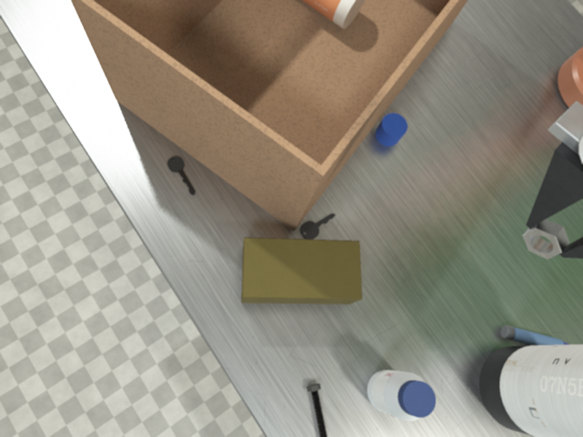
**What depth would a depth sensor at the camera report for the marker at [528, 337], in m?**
0.500

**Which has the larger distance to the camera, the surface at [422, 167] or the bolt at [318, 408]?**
surface at [422, 167]

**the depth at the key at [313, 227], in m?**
0.515

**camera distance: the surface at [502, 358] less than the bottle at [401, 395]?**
No.

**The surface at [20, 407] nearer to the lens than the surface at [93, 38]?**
No.

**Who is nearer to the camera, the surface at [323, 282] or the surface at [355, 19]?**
surface at [323, 282]

